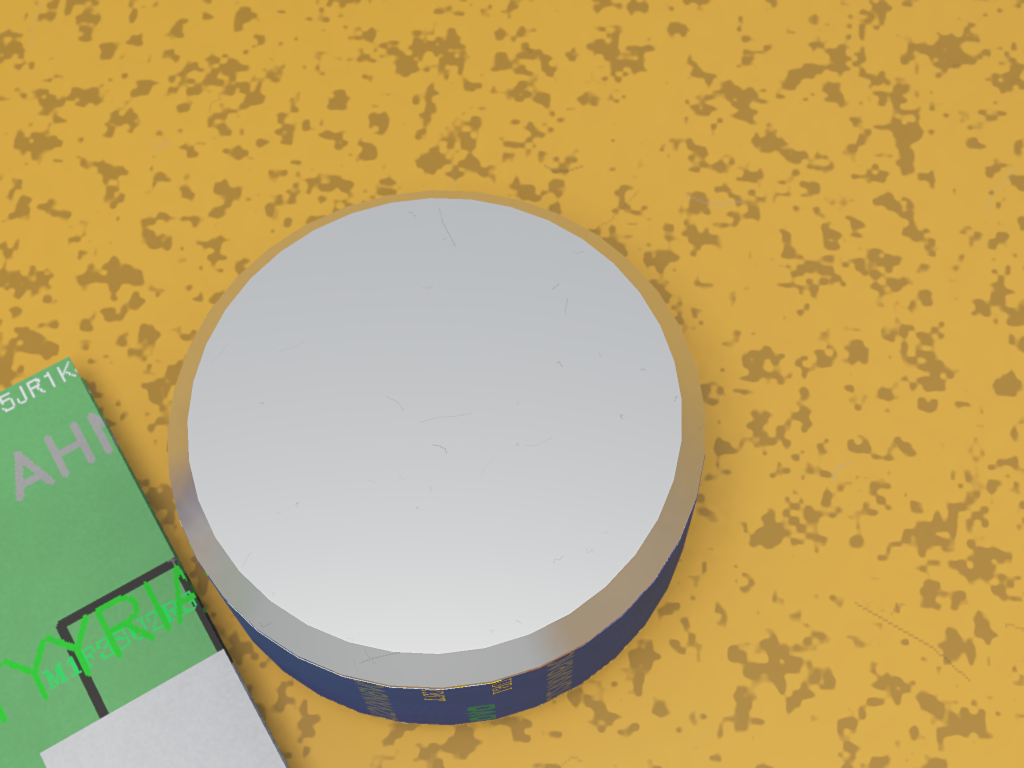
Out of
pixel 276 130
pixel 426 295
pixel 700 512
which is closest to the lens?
pixel 426 295

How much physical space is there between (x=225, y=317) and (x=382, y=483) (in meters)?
0.039

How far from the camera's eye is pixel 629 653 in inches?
10.05

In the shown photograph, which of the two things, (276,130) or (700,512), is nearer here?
(700,512)

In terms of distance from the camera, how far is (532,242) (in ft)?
0.814

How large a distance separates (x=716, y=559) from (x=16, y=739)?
11.9 centimetres

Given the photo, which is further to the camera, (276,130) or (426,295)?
(276,130)

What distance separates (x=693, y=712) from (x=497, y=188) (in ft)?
0.350

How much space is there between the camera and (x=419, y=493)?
0.756 ft

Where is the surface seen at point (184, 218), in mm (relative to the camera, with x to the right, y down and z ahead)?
(-63, -32, 292)

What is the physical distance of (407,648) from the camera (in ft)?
0.723

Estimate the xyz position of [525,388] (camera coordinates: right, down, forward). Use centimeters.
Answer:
(0.2, 0.1, 23.7)

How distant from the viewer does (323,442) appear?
0.768 ft

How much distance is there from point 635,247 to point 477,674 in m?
0.099

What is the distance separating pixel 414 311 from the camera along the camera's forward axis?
0.243 metres

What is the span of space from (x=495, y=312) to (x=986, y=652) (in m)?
0.100

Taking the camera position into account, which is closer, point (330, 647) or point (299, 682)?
point (330, 647)

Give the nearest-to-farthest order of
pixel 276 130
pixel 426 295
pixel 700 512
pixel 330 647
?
pixel 330 647 → pixel 426 295 → pixel 700 512 → pixel 276 130

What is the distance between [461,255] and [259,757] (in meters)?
0.086

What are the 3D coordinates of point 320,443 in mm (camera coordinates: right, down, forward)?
(-30, 9, 234)

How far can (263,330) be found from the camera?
24.2 centimetres

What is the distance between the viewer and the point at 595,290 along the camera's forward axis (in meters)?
0.244

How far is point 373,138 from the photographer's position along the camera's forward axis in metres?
0.299
